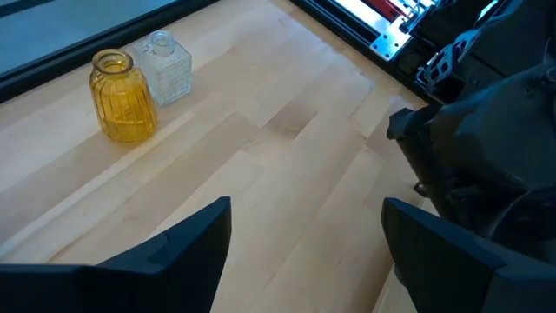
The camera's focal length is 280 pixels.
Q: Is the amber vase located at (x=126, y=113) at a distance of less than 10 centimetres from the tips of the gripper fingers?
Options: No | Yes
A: No
